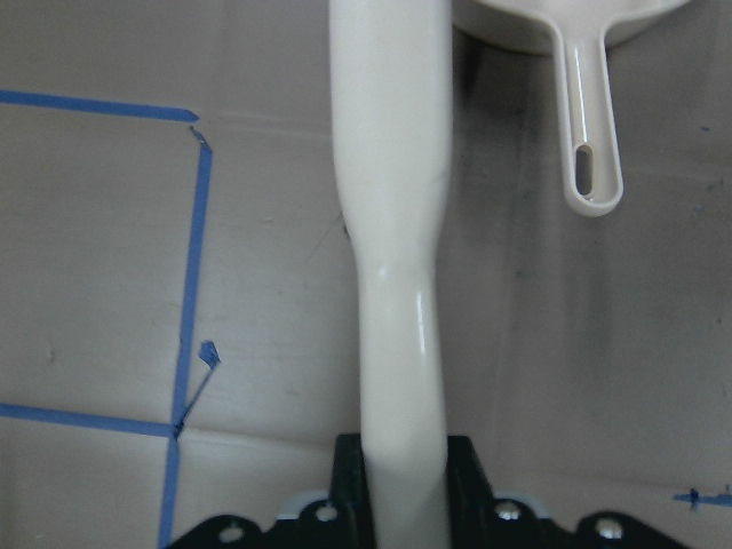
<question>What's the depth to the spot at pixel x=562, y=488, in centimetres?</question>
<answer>39.1cm.</answer>
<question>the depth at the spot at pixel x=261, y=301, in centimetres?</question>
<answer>39.6cm.</answer>
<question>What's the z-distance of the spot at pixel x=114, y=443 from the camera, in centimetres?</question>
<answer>39.8cm.</answer>
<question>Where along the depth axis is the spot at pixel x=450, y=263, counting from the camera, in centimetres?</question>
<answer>39.3cm.</answer>
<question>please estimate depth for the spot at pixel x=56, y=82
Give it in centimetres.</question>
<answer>39.9cm.</answer>
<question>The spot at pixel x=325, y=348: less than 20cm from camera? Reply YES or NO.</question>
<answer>NO.</answer>
